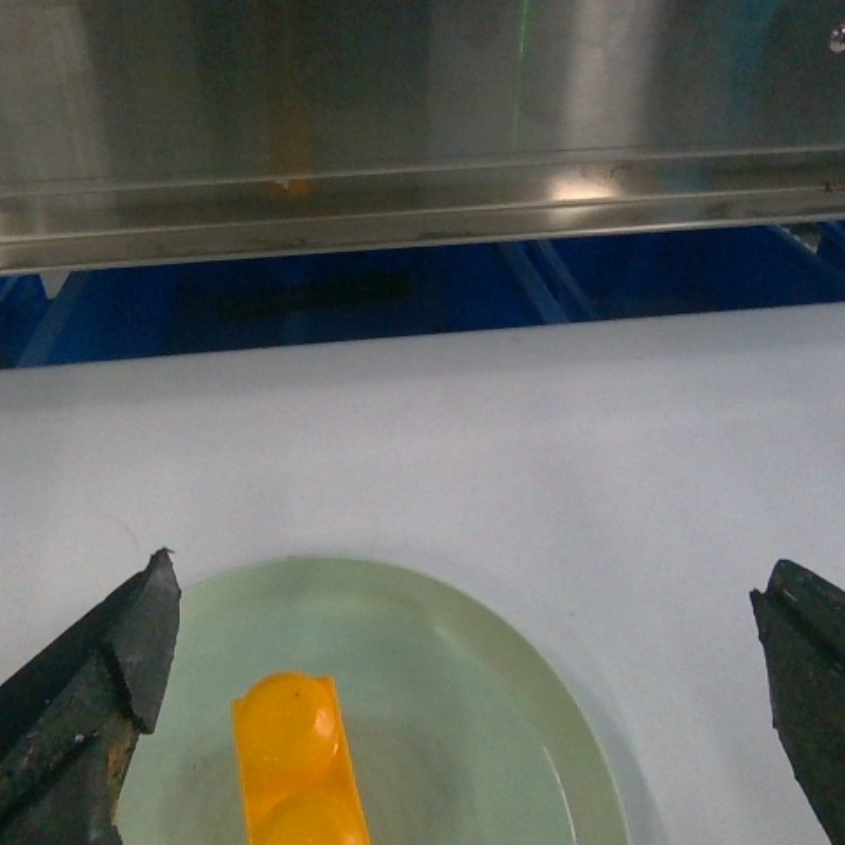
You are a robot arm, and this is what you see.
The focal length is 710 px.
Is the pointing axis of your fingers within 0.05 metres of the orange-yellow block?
Nope.
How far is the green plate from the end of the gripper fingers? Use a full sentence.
Distance from the claw tips to the green plate is estimated at 0.153 metres.
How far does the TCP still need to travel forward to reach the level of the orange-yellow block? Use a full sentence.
In the pointing direction, the distance still to close between the jaws and the orange-yellow block is 0.036 metres.
